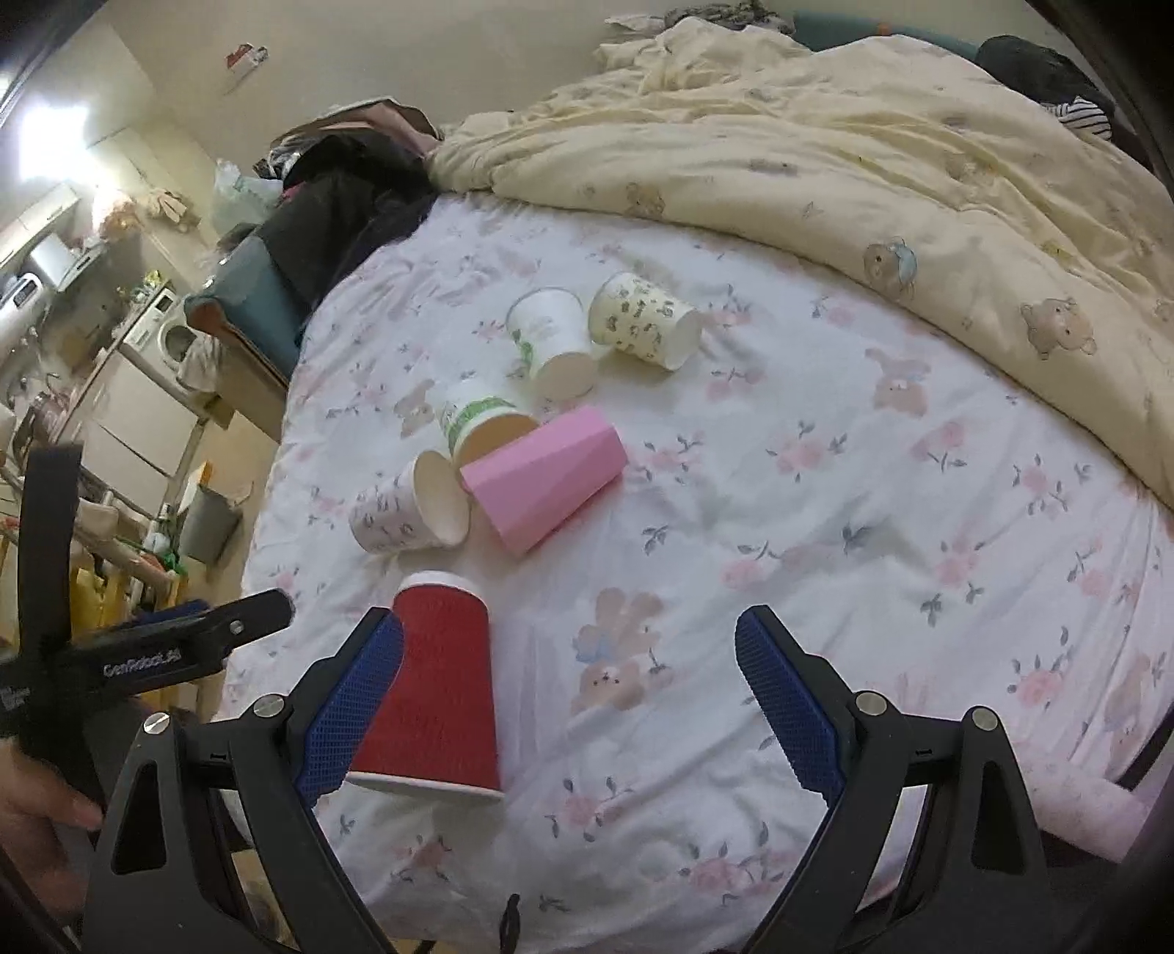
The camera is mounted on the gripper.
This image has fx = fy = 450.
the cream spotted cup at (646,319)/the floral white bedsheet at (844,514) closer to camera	The floral white bedsheet
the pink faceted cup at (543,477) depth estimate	0.269 meters
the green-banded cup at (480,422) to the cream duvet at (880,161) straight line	0.507 meters
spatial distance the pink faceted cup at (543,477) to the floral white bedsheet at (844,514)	0.182 meters
